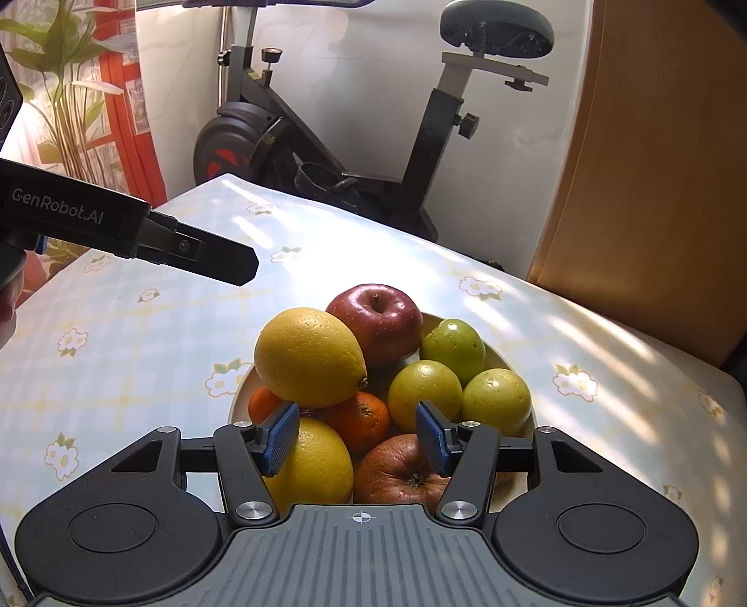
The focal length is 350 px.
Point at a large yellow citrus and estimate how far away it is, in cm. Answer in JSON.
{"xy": [311, 357], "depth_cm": 17.8}
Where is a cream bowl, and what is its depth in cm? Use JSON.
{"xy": [495, 353], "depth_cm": 24.2}
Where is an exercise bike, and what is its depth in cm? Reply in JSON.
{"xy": [296, 128], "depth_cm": 77.4}
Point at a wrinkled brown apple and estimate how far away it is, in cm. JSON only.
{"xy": [402, 469], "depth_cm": 15.2}
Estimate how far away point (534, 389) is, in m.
0.252
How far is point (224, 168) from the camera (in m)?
0.963
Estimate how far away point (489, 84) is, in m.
0.703
